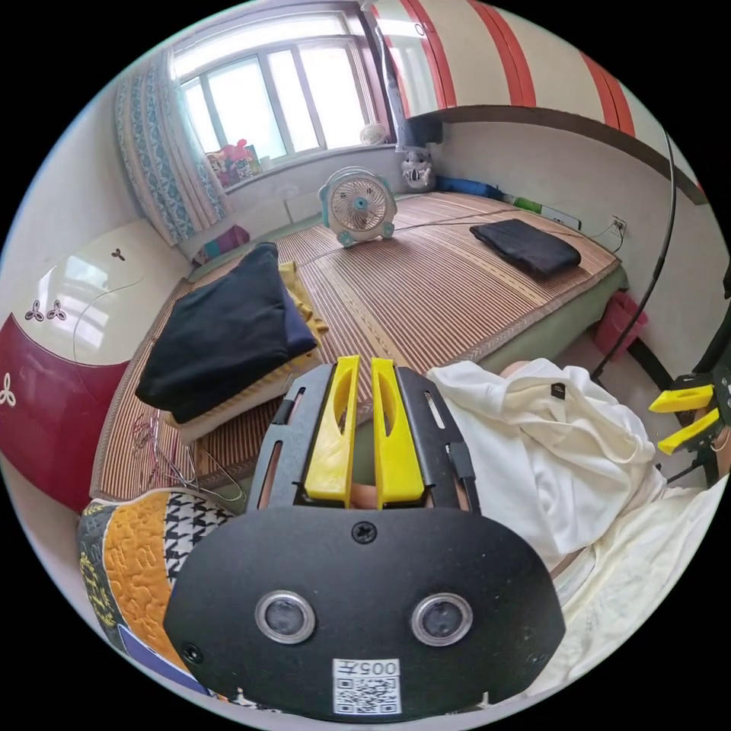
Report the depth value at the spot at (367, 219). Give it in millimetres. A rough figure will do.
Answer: Maybe 886mm.
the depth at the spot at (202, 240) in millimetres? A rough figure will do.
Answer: 1398mm, roughly.
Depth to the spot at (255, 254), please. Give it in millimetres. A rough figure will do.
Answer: I'd estimate 465mm.
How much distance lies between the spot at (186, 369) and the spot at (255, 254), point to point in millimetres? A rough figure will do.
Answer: It comes to 348mm.
